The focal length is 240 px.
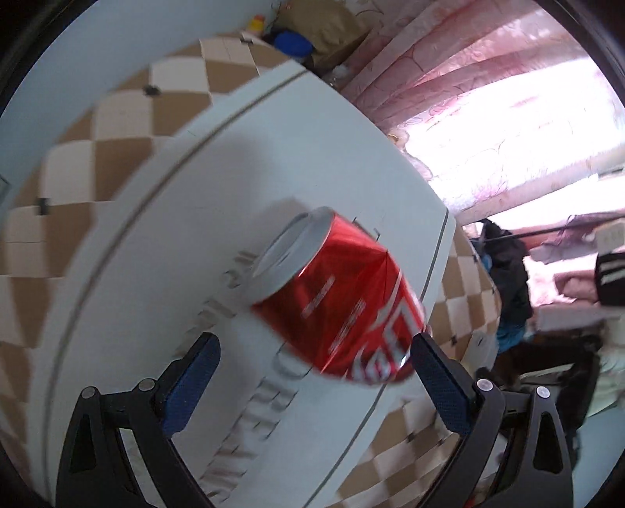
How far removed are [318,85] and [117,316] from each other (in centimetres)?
25.7

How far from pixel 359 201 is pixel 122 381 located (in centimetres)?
22.0

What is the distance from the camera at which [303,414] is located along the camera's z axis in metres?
0.15

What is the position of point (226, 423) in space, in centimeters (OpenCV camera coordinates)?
(-5.7, 10.3, 12.5)

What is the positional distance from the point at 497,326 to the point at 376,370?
0.33 meters

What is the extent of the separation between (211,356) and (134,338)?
6.1 centimetres

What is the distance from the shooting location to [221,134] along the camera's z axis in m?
0.14

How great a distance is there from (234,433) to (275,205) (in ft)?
0.52

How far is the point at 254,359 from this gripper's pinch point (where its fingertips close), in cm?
4.6

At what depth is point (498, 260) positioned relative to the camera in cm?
78.7

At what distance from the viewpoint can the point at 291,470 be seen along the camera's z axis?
0.14 metres

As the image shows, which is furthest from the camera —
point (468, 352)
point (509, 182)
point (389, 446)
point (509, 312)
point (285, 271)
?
point (509, 312)

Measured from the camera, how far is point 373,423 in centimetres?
17.4

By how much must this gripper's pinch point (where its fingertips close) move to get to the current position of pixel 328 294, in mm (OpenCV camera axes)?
(7, -20, -16)

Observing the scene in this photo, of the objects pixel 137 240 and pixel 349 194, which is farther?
pixel 349 194

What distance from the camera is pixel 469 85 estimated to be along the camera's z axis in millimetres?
422

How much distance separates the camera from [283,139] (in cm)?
16.8

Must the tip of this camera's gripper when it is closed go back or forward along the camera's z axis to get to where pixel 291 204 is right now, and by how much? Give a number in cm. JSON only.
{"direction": "forward", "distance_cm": 3.4}

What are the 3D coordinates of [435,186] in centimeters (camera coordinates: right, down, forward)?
(48.1, -31.1, 83.5)

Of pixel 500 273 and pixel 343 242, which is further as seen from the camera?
pixel 500 273

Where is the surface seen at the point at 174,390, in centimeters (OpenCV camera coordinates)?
(-4.7, 4.2, 6.3)

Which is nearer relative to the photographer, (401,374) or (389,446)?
(401,374)

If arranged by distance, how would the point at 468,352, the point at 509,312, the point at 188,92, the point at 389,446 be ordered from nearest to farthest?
the point at 188,92, the point at 389,446, the point at 468,352, the point at 509,312

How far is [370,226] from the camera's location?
194 mm

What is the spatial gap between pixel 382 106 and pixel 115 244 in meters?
0.79

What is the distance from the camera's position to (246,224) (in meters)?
0.15

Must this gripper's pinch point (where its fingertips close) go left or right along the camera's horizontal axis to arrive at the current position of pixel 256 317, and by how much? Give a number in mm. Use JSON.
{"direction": "left", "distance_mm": 36}
